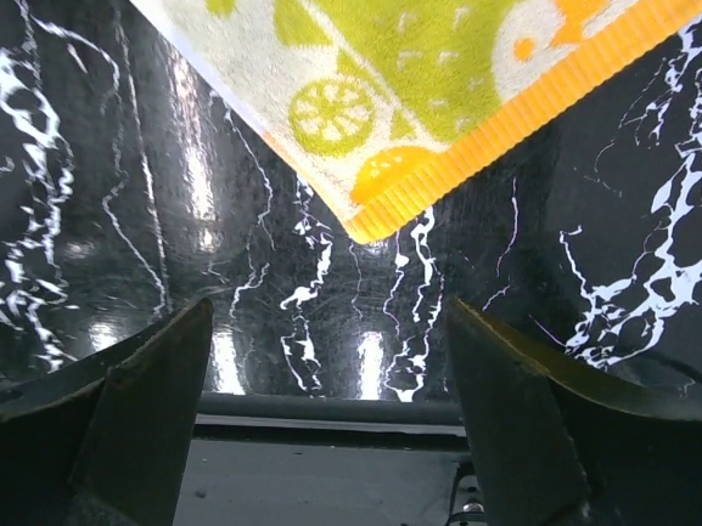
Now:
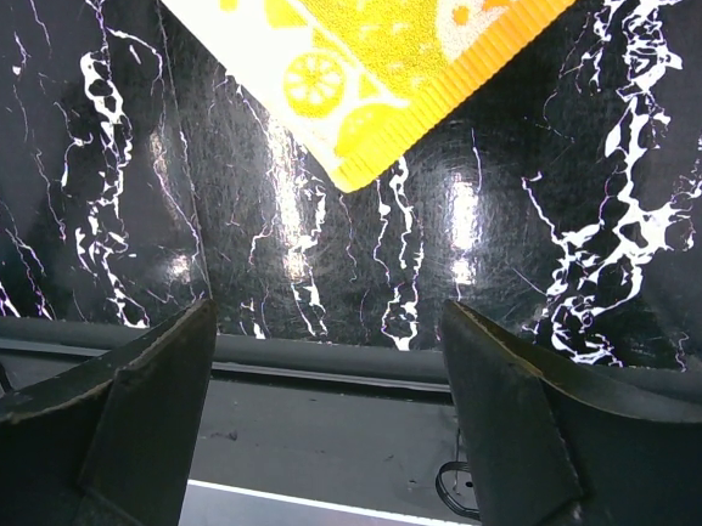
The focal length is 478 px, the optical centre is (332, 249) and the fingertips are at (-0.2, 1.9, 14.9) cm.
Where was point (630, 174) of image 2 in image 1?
[672, 230]
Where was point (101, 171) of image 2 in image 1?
[25, 206]
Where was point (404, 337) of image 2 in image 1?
[408, 389]
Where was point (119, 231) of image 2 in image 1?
[53, 279]
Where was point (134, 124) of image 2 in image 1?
[76, 150]
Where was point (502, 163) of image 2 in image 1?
[542, 215]
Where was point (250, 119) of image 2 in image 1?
[240, 152]
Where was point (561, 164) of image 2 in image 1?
[604, 218]
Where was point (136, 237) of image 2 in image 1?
[78, 286]
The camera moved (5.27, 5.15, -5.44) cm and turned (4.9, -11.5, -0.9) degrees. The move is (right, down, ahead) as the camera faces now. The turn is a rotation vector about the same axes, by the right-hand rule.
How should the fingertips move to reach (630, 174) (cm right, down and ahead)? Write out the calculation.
Match in image 1: (672, 230)
Lens distortion: small
Without the rotation = (672, 230) rotated by (-4.9, 11.5, 0.9) degrees = (844, 279)
Parallax in x = 844 - 630 = 214 px
Pixels from centre = 844 - 332 = 512 px
Depth = (focal length × move right - pixels from centre × move ahead) / parallax = (478 × 5.27 - 512 × (-5.44)) / 214 = (2519.06 - (-2785.28)) / 214 = 5304.34 / 214 = 24.8 cm
Right of the camera ≈ 15.7 cm
Down from the camera ≈ -4.0 cm
Offset = (right, down, depth) - fingertips = (15.7, -4.0, 24.8) - (-0.2, 1.9, 14.9) = (15.9, -5.9, 9.9) cm
If I closed now, would that point be between the fingertips? no
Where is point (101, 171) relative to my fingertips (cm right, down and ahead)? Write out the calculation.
Match in image 1: (25, 206)
Lens distortion: small
Without the rotation = (25, 206) rotated by (-4.9, 11.5, 0.9) degrees = (148, 246)
Parallax in y = 246 - 171 = 75 px
Pixels from centre = 246 - 249 = -3 px
Depth = (focal length × move down - pixels from centre × move ahead) / parallax = (478 × 5.15 - (-3) × (-5.44)) / 75 = (2461.7 - 16.32) / 75 = 2445.38 / 75 = 32.6 cm
Right of the camera = (x - centre x) × depth / focal length = (101 - 332) × 32.6 / 478 = -15.8 cm
Down from the camera = (y - centre y) × depth / focal length = (171 - 249) × 32.6 / 478 = -5.3 cm
Offset = (right, down, depth) - fingertips = (-15.8, -5.3, 32.6) - (-0.2, 1.9, 14.9) = (-15.6, -7.2, 17.7) cm
If I closed now, would that point be between the fingertips? no
